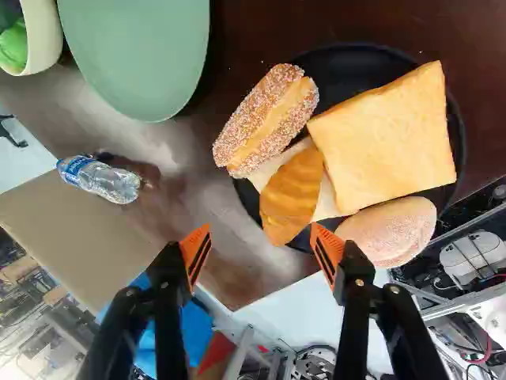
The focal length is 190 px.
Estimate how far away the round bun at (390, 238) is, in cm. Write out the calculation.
Physical span ≈ 6.7 cm
Edges: (380, 204), (399, 265)
Span in pixels = √((399 − 380)² + (265 − 204)²) = 64 px
Depth = focal length × physical span / span in pixels = 190 × 6.7 / 64 = 19.9 cm
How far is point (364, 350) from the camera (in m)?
0.083
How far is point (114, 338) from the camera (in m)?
0.088
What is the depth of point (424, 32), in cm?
15.2
